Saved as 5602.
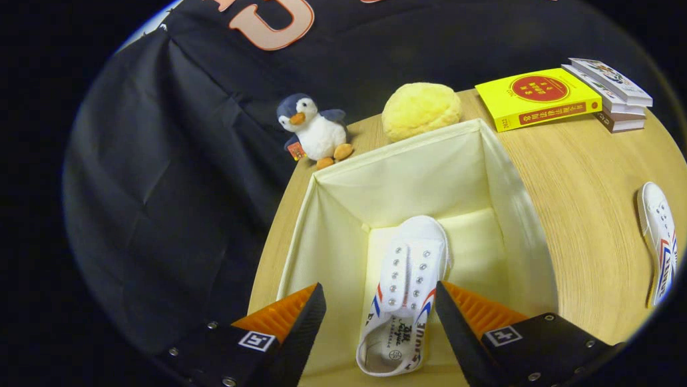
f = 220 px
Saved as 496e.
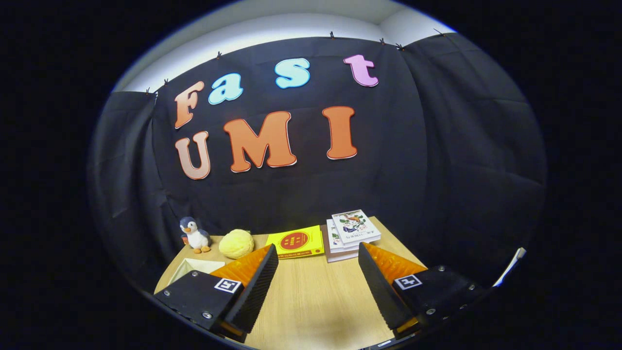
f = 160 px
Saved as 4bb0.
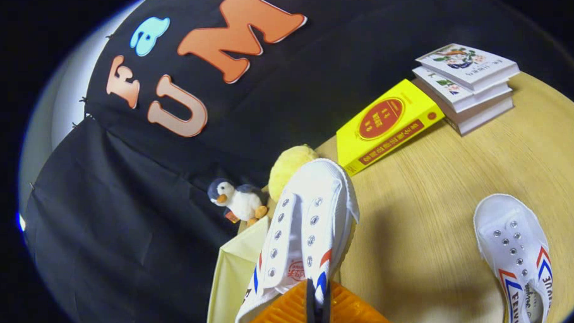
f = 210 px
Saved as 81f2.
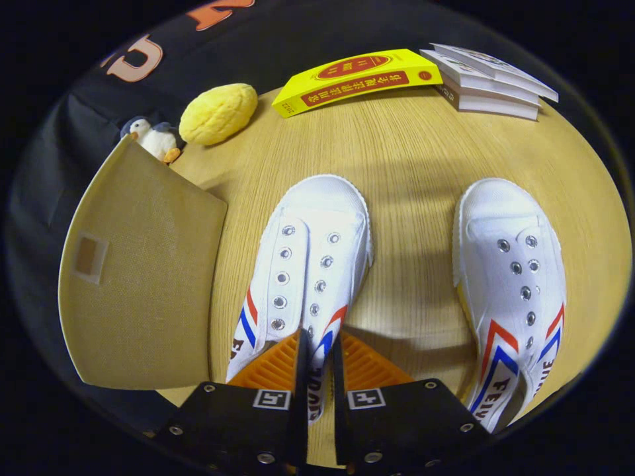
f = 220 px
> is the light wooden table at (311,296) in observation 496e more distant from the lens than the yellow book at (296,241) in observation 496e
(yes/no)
no
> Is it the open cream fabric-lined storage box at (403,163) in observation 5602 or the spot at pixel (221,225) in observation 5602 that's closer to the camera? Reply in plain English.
Going with the open cream fabric-lined storage box at (403,163) in observation 5602.
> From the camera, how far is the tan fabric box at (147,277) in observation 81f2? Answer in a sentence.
That's 14 centimeters.
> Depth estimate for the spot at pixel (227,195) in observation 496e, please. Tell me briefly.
Roughly 82 centimeters from the viewpoint.
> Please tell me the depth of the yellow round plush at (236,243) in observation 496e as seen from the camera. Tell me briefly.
About 57 centimeters from the camera.
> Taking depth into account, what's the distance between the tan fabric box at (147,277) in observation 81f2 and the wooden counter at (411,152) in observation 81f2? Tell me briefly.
Just about 28 centimeters.
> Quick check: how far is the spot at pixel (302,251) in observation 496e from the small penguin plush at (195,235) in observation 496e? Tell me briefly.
~56 centimeters
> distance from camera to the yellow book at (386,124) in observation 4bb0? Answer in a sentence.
I'd estimate 42 centimeters.
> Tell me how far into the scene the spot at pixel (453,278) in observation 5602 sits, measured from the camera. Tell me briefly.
About 22 centimeters from the camera.
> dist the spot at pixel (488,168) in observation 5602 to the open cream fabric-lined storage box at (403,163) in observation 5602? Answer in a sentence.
It's about 9 centimeters.
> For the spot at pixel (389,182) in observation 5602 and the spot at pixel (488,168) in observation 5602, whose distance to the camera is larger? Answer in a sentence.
I'd go with the spot at pixel (389,182) in observation 5602.
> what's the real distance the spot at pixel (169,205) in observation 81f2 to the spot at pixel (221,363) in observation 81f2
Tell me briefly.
roughly 18 centimeters
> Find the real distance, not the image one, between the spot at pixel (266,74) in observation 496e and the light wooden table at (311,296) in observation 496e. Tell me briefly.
approx 117 centimeters
